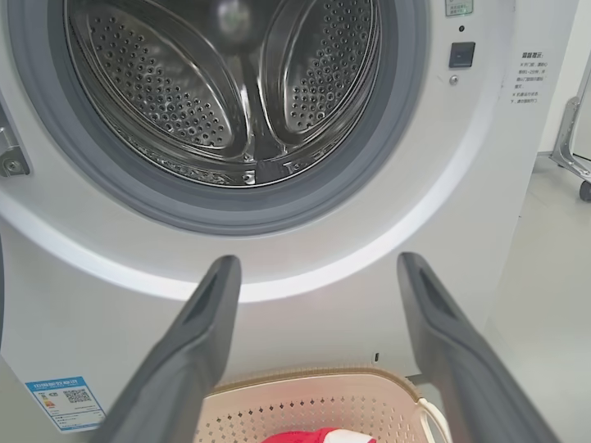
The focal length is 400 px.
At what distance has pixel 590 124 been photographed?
1.381m

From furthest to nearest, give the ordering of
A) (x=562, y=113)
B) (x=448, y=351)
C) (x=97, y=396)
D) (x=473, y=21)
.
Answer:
(x=562, y=113) → (x=97, y=396) → (x=473, y=21) → (x=448, y=351)

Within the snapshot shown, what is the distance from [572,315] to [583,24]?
66.7 cm

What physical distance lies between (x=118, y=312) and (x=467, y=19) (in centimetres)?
41.7

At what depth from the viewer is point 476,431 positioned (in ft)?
0.202

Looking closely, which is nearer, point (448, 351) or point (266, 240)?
point (448, 351)

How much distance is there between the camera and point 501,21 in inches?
12.14

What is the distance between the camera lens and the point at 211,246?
1.349 ft

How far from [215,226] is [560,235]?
797 mm

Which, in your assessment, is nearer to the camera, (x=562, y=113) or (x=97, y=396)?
(x=97, y=396)

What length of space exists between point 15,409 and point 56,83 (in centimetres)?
47.9

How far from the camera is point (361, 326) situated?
0.476 meters

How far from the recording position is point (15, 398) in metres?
0.578

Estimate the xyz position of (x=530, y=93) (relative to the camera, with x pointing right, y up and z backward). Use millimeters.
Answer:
(205, 110, -337)

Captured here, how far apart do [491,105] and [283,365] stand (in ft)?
1.187

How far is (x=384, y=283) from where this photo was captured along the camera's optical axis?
441 millimetres

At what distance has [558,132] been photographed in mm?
1029

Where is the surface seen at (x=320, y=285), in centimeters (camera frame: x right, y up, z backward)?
(2.8, -6.8, -43.0)

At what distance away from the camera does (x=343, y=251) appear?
1.403ft

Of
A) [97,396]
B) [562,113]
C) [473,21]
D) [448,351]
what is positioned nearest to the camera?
[448,351]

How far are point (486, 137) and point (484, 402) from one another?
13.37 inches

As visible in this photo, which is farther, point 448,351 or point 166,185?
point 166,185

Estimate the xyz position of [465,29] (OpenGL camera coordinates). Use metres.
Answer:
(0.140, 0.157, -0.316)
